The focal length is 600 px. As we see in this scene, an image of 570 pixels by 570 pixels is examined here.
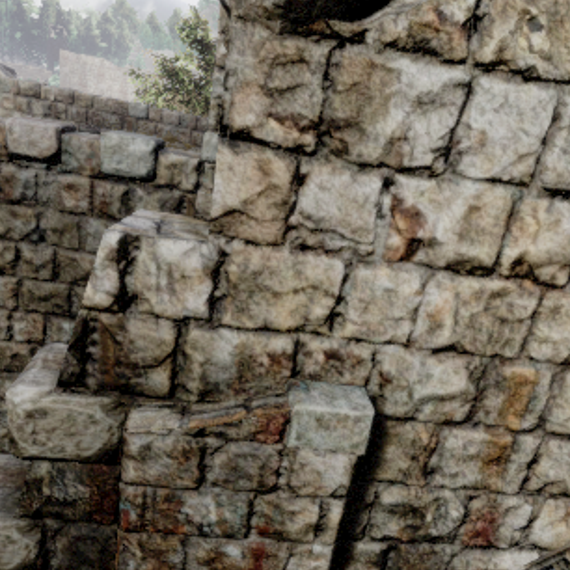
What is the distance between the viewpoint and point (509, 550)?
13.0 ft

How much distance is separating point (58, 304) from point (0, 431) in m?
2.29

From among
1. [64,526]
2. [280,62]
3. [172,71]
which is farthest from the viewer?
[172,71]

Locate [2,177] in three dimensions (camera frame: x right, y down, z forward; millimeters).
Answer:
(-3506, -1257, 7862)

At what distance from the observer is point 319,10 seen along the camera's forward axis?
9.56 ft

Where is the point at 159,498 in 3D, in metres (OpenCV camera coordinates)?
(-0.71, 1.20, 3.20)

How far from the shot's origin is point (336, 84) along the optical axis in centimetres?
301

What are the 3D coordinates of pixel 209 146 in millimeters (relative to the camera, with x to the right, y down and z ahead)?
(-887, -1571, 7551)

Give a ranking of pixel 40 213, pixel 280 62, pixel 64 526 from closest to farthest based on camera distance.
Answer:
pixel 280 62, pixel 64 526, pixel 40 213

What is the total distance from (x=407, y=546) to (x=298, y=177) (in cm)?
255

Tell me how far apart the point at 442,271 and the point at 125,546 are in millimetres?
2391

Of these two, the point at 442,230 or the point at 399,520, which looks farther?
the point at 399,520

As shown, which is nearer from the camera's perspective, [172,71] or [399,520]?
[399,520]

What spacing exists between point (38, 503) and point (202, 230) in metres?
1.95

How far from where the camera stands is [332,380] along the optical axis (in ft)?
11.3

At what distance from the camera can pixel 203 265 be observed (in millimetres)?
3196

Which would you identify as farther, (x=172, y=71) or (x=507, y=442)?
(x=172, y=71)

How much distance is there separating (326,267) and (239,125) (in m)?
0.82

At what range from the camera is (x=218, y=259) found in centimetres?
319

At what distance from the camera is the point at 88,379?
332 cm

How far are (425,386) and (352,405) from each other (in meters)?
0.60

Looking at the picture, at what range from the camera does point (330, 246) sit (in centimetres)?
322

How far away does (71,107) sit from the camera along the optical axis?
69.7 ft
